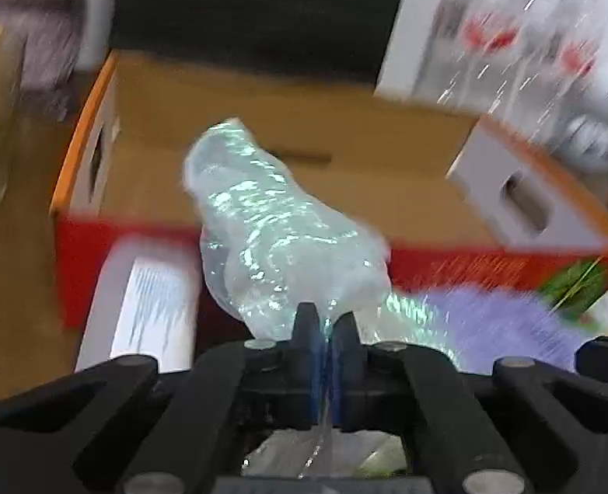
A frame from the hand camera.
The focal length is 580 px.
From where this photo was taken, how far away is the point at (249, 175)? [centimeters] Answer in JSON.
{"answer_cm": 19.4}
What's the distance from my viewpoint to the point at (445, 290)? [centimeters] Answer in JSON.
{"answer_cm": 29.7}
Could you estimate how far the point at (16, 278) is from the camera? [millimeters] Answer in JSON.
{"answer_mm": 296}
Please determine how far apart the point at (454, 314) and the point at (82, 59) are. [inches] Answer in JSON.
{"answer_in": 19.5}
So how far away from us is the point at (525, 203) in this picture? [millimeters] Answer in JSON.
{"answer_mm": 434}
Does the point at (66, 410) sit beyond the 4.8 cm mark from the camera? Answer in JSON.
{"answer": true}
